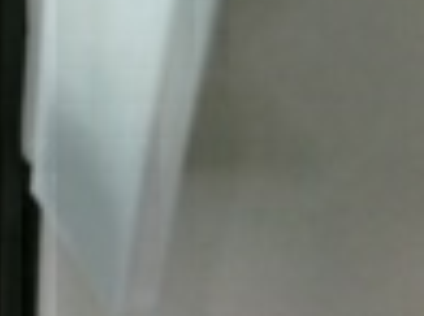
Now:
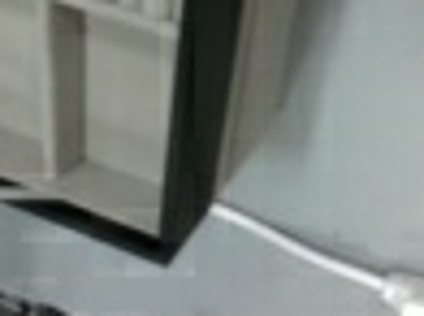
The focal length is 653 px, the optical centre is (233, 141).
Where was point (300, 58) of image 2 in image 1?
out of view
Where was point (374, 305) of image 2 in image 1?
out of view
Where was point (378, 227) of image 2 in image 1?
out of view
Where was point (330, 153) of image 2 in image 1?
out of view
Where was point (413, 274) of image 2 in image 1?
out of view
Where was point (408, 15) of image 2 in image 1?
out of view
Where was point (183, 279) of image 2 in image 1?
out of view
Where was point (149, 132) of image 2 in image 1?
out of view
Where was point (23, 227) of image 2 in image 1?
out of view
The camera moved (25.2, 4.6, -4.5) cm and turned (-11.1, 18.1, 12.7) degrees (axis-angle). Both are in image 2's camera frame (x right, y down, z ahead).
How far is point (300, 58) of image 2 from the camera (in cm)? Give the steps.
Match in image 1: out of view, so can't triangulate
Depth ≈ 30.1 cm
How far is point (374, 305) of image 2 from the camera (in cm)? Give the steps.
Match in image 1: out of view, so can't triangulate
Depth ≈ 35.6 cm
